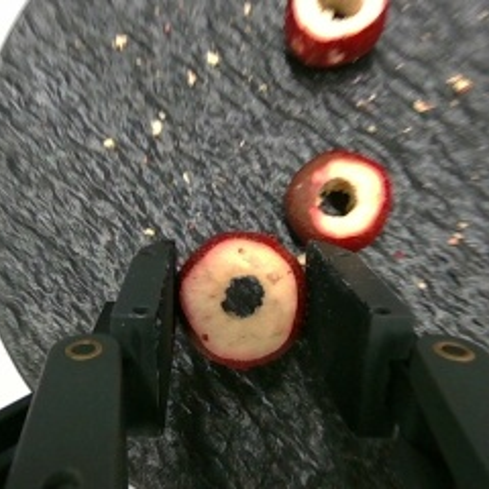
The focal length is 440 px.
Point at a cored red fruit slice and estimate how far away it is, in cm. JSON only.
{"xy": [241, 300], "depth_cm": 9.7}
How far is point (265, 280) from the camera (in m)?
0.094
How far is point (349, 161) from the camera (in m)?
0.120
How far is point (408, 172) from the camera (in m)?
0.133
